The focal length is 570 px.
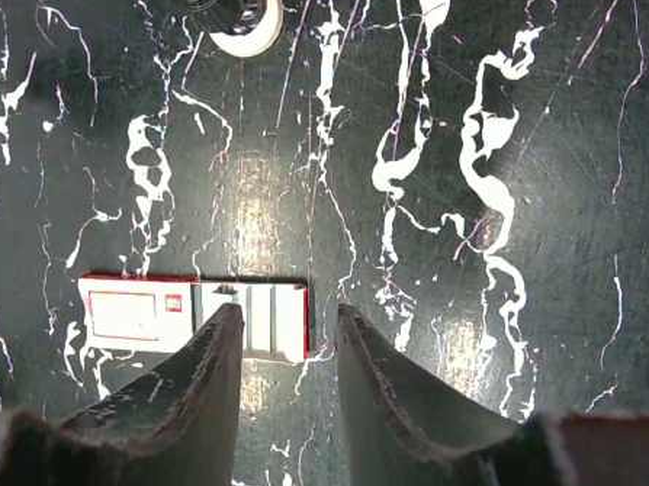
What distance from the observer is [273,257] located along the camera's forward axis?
0.29 m

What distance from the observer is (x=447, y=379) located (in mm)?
281

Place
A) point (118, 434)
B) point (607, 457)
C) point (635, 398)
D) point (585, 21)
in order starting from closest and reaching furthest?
point (607, 457), point (118, 434), point (585, 21), point (635, 398)

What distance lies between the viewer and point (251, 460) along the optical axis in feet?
1.03

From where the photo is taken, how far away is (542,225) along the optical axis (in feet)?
0.85

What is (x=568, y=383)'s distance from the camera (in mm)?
268

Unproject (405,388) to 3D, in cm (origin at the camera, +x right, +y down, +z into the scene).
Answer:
(1.3, 2.3, 9.0)

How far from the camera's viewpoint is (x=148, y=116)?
29.1cm

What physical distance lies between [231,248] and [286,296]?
0.04 m

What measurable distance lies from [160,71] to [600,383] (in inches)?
10.23

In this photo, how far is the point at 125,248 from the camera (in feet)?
1.01

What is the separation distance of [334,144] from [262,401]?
142mm

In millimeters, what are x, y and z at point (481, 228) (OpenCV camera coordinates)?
(72, -7, 265)

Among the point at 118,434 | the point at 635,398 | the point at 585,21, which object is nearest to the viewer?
the point at 118,434

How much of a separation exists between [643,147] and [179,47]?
218 mm

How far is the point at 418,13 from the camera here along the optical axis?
0.834ft

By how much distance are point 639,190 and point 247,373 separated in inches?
8.14

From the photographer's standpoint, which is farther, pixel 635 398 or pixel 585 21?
pixel 635 398

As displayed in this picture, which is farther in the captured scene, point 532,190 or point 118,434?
point 532,190

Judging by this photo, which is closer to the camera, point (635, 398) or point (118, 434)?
point (118, 434)

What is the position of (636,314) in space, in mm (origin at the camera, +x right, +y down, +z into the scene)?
(138, 32, 256)

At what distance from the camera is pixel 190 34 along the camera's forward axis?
0.28m

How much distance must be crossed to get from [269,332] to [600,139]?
0.18 metres
